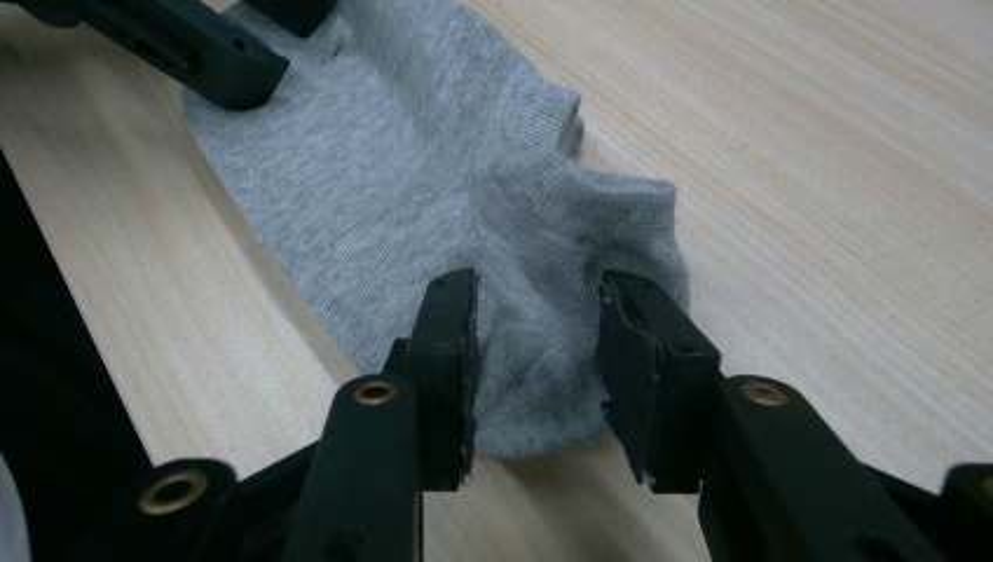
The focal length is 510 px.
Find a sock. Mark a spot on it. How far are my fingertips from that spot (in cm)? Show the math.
Where the fingertips would meet: pixel (535, 310), depth ≈ 11.2 cm
Sock: pixel (375, 176), depth ≈ 11.9 cm
Forward = object depth - fingertip depth = 11.9 - 11.2 = 0.7 cm
Right of the fingertips ≈ -3.7 cm
Down from the fingertips ≈ -3.1 cm
Straight-line distance = √(forward² + right² + down²) = √(0.7² + (-3.7)² + (-3.1)²) = 4.9 cm
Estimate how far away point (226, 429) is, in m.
0.117
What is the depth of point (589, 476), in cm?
10.5
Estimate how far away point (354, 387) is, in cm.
6.6
